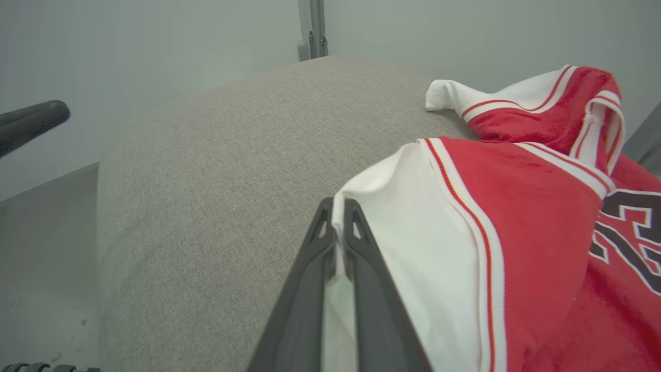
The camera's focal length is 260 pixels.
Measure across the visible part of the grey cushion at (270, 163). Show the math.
True size ≈ 46.2 cm
Edge pixels: (101, 335), (368, 65)
Apparent size = √((368 - 101)² + (335 - 65)²) = 380 px
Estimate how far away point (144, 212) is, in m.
0.248
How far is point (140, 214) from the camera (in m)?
0.248
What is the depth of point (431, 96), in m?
0.304
